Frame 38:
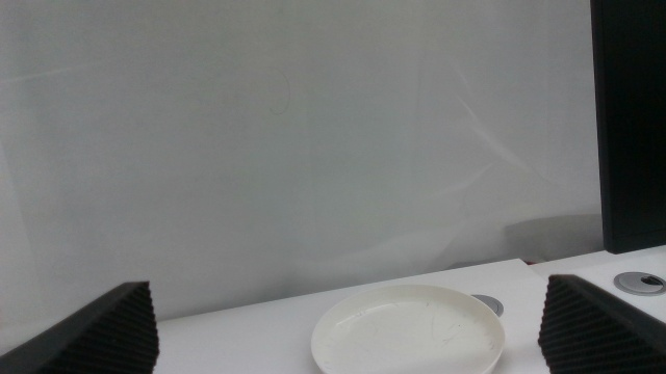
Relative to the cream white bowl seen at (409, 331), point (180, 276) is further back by 4in.
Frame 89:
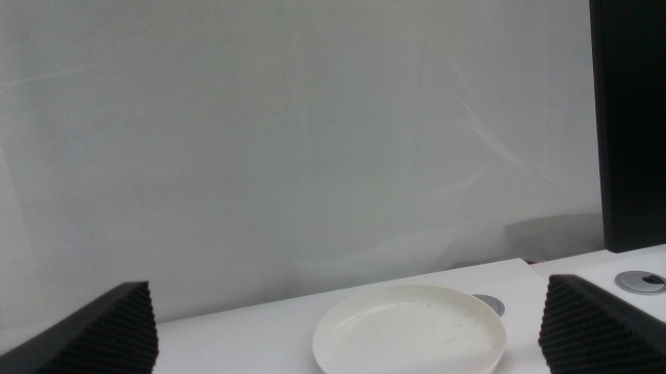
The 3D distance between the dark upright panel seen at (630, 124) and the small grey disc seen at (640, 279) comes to 10in.
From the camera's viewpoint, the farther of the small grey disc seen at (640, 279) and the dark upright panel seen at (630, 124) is the small grey disc.
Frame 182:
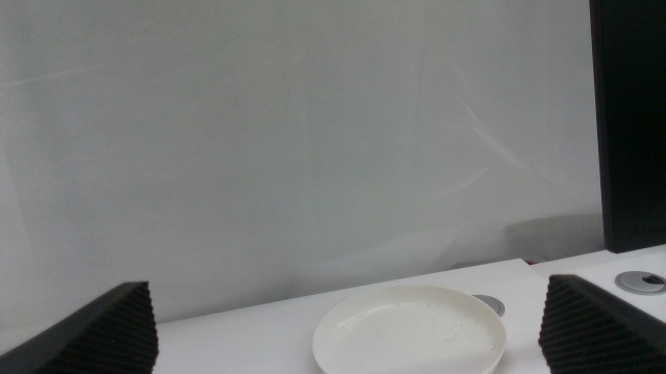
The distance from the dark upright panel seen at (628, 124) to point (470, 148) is 9in.
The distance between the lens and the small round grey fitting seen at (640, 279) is 22in.
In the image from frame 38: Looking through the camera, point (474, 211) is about 26in away.
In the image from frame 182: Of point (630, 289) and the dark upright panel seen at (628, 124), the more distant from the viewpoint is point (630, 289).
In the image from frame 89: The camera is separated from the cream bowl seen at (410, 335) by 19in.
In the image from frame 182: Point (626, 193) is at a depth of 17in.
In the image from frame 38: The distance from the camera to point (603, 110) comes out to 16in.
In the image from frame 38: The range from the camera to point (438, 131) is 24in.
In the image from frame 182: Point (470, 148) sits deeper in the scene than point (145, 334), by 21in.
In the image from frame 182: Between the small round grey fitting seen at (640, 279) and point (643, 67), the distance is 11in.
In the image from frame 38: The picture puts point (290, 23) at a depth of 21in.
